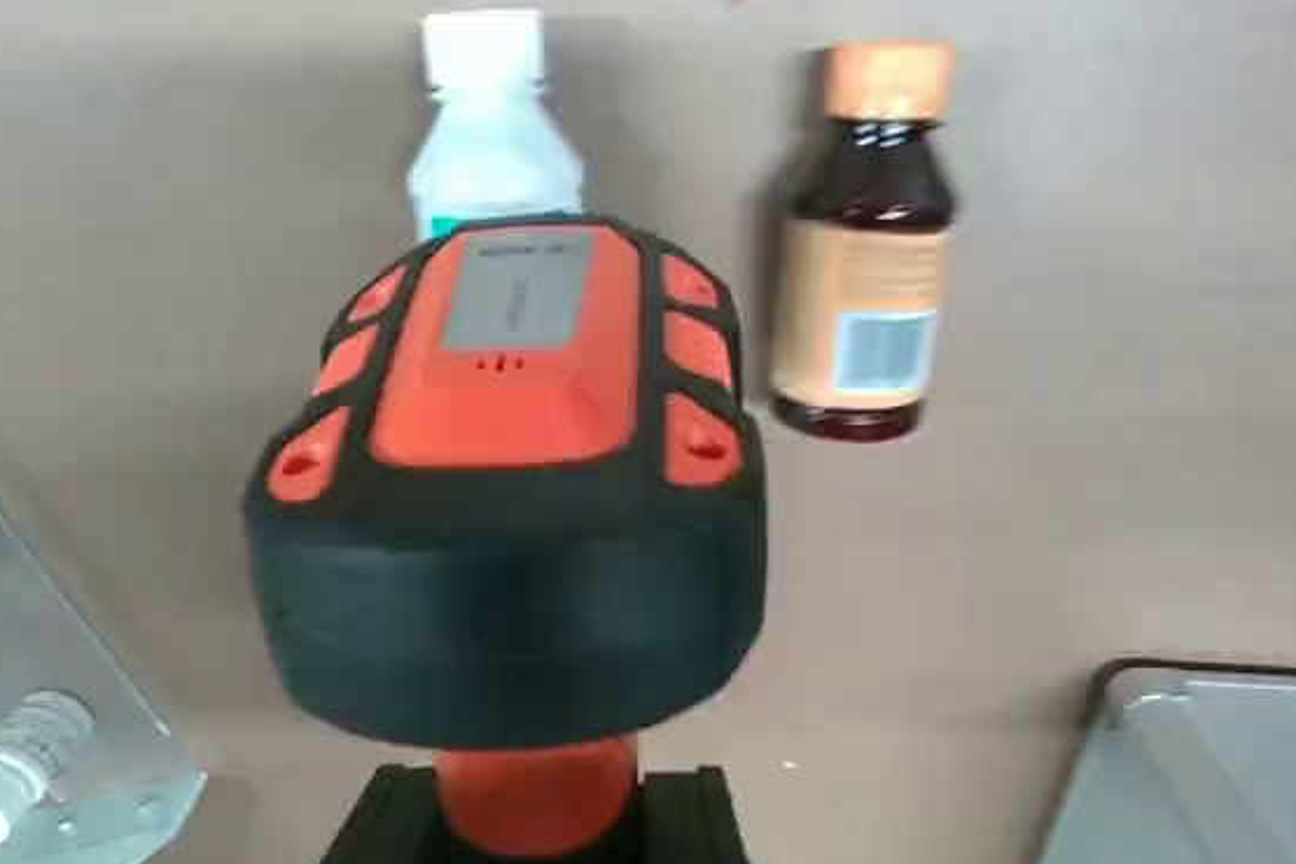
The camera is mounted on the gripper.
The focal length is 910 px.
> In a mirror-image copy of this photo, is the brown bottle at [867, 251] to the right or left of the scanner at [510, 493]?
left
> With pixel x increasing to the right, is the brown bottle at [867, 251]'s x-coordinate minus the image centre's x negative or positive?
positive
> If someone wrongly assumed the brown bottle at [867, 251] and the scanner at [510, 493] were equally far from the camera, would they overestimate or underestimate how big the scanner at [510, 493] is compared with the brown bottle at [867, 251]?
overestimate
